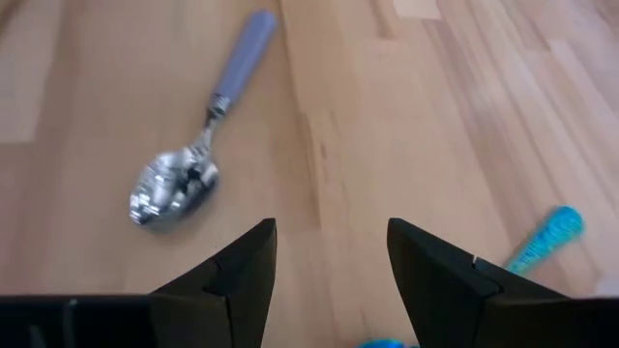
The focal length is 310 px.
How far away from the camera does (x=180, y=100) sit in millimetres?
181

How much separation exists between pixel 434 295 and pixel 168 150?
0.145m

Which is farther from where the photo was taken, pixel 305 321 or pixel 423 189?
pixel 423 189

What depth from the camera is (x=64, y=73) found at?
0.571 feet

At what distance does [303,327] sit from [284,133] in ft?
0.338

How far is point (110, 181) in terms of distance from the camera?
154mm

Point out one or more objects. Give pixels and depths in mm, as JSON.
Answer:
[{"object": "teal handle", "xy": [546, 237], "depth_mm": 183}]

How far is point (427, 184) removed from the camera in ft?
0.611

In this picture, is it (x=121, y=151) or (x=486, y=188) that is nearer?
(x=121, y=151)

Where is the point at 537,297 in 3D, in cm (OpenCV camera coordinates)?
(4.2, 2.2, 5.7)

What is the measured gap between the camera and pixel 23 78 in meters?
0.169

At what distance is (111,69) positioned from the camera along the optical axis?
0.594 ft

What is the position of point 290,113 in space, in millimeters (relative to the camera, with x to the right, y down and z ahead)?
(-10, -38, 190)

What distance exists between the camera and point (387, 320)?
150mm

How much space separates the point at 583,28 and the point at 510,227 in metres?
0.241

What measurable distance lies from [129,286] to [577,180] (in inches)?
10.85

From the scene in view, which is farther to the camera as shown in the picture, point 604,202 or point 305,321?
point 604,202

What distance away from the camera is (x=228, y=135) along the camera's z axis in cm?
17.6
